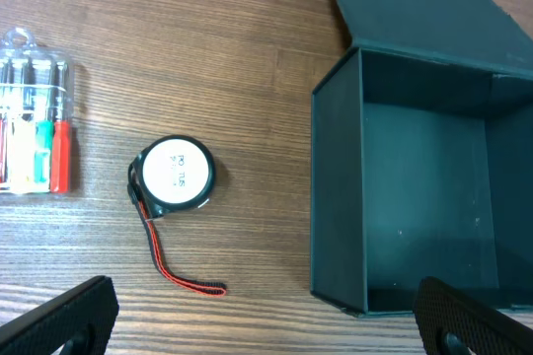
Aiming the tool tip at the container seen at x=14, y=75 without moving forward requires 18.3 cm left and 3.9 cm up.
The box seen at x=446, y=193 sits 31.3 cm from the camera.
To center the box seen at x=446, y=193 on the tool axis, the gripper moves 17.6 cm right and 7.9 cm down.
